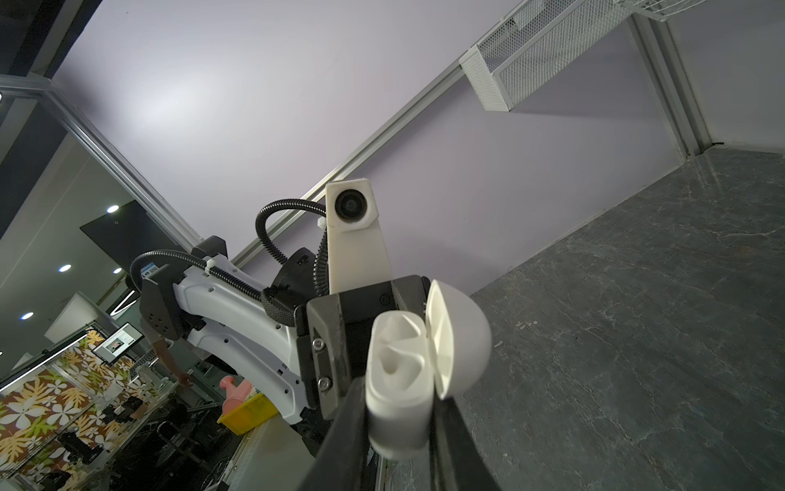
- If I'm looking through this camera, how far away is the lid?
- 84 millimetres.
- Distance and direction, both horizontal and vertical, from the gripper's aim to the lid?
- Right 18 millimetres, then up 29 millimetres.
